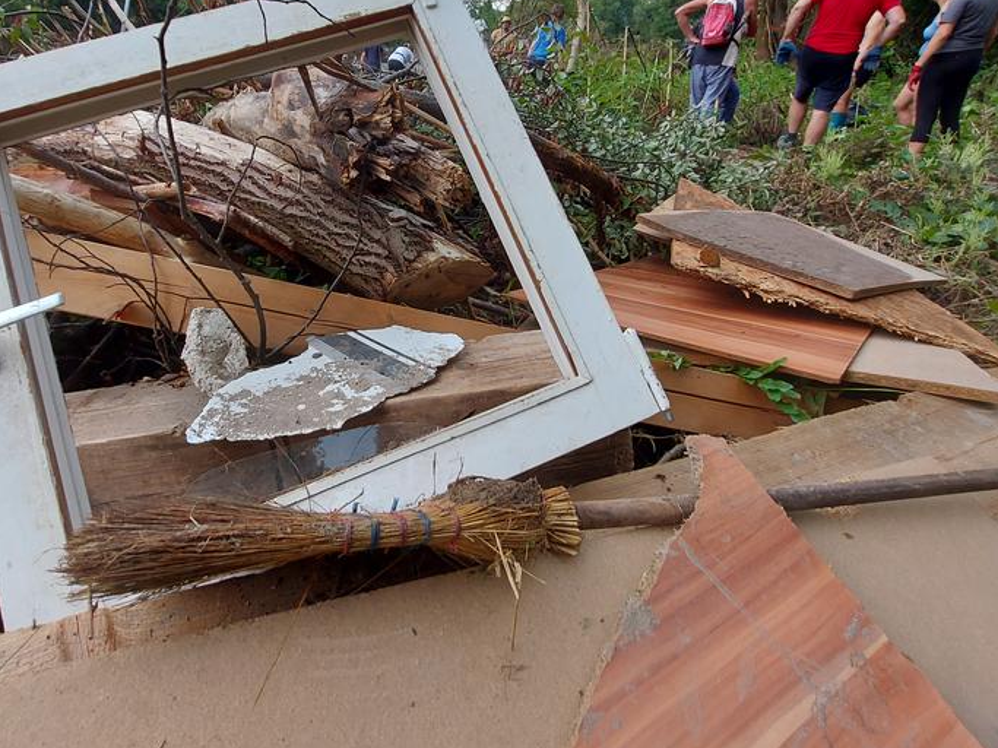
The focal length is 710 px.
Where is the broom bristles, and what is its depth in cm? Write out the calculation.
Pixel: (309, 536)
Endpoints: (67, 554), (576, 514)
Size in the image = √((576 − 67)² + (554 − 514)²) = 511 px
Actual size ≈ 45.4 cm
Distance = focal length × actual size ÷ size in the image = 710 × 45.4 ÷ 511 = 63.1 cm
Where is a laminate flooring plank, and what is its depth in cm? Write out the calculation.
Pixel: (729, 320)
Endpoints: (601, 285), (855, 355)
Size in the image = √((855 − 601)² + (355 − 285)²) = 263 px
Actual size ≈ 50.0 cm
Distance = focal length × actual size ÷ size in the image = 710 × 50.0 ÷ 263 = 135.0 cm
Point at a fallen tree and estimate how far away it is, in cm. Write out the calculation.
Pixel: (291, 205)
Endpoints: (46, 139), (480, 284)
Size in the image = √((480 − 46)² + (284 − 139)²) = 458 px
Actual size ≈ 84.7 cm
Distance = focal length × actual size ÷ size in the image = 710 × 84.7 ÷ 458 = 131.3 cm
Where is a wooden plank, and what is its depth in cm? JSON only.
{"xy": [119, 460], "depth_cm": 94.9}
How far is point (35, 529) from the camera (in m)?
0.70
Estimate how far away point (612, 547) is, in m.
0.72
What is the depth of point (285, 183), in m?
1.31
